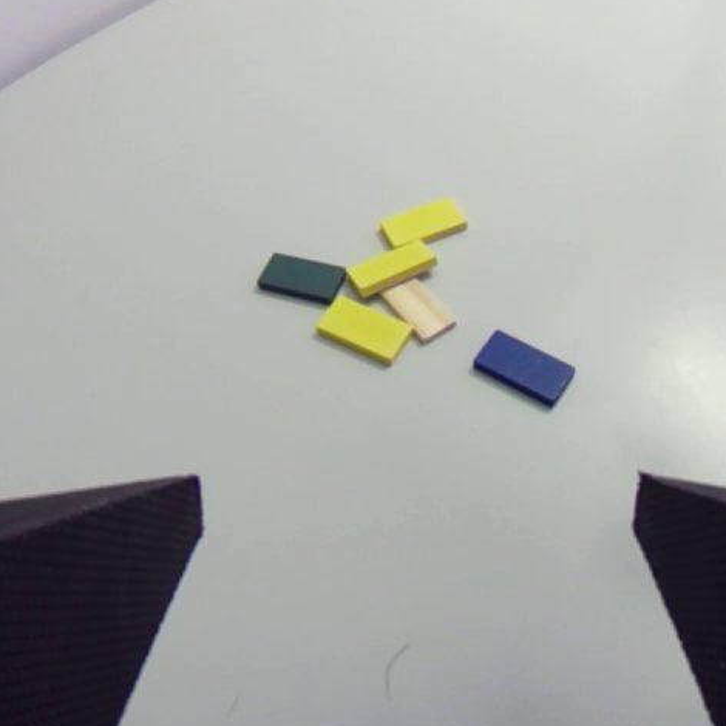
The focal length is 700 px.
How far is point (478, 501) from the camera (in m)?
0.280
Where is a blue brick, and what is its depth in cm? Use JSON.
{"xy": [525, 366], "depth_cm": 31.1}
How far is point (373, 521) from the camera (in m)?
0.278
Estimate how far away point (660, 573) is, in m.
0.100
